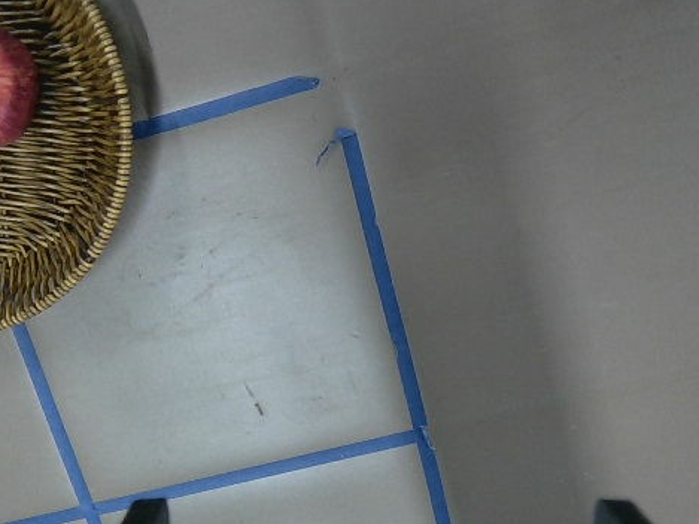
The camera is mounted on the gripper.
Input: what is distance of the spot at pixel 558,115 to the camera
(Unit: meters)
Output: 0.417 m
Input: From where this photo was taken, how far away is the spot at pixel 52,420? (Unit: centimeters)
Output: 45.1 cm
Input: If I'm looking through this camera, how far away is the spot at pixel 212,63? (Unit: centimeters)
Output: 40.6 cm
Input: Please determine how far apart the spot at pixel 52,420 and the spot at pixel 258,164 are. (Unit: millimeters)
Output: 222 mm
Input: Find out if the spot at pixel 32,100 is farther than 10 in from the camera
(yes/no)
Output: Yes
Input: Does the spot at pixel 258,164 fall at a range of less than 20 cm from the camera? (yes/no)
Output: No
